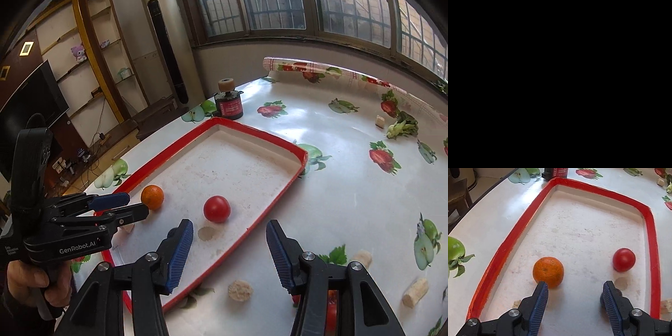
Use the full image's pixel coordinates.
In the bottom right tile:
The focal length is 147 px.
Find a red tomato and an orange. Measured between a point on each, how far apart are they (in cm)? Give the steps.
Red tomato: pixel (623, 259), depth ≈ 18.5 cm
Orange: pixel (548, 272), depth ≈ 15.3 cm
Gap across the image ≈ 9.3 cm
Depth gap = 18.5 - 15.3 = 3.2 cm
Distance = √(gap across the image² + depth gap²) = √(9.3² + 3.2²) = 9.8 cm
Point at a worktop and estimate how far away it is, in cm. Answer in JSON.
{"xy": [483, 224], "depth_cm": 20.3}
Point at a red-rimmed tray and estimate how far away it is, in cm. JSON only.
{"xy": [653, 243], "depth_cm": 21.7}
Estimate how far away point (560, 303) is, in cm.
16.4
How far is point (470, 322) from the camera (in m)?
0.062
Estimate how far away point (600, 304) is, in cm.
17.0
